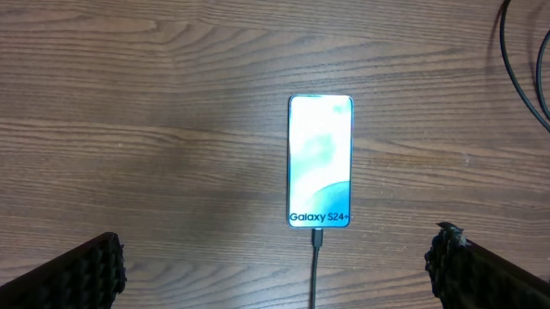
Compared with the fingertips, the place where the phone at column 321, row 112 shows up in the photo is higher.
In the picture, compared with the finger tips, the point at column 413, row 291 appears lower.
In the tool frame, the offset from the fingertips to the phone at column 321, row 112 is 6cm right, 5cm down and 26cm forward.
